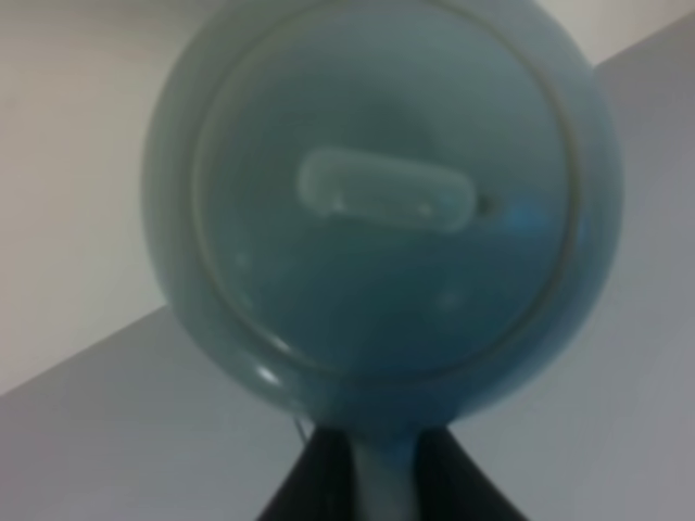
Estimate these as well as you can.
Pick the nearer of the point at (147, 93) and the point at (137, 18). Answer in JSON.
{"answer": "point at (137, 18)"}
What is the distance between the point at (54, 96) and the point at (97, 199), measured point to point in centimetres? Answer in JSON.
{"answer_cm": 6.5}
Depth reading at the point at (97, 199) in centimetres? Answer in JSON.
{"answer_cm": 26.7}
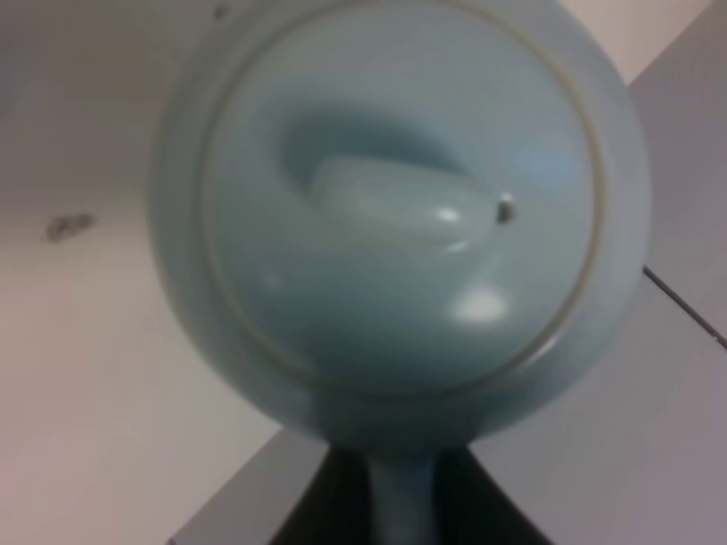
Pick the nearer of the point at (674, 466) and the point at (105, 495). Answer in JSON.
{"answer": "point at (105, 495)"}
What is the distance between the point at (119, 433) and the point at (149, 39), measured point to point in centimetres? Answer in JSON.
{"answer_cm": 17.1}
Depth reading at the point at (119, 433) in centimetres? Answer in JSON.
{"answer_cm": 27.5}
